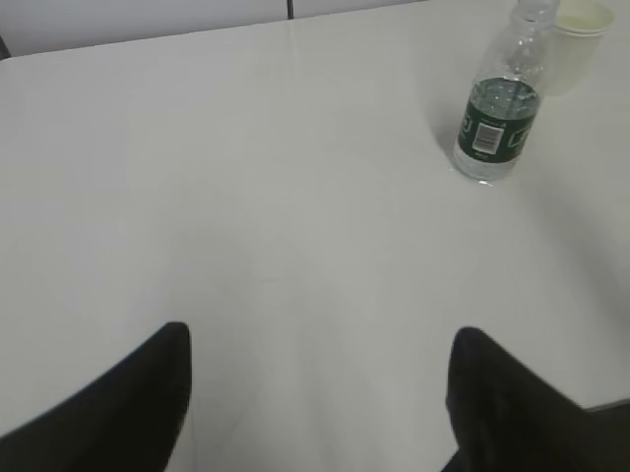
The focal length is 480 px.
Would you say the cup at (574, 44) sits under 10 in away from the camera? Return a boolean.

False

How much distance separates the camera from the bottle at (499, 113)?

42.0 cm

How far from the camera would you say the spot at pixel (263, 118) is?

55.4 cm

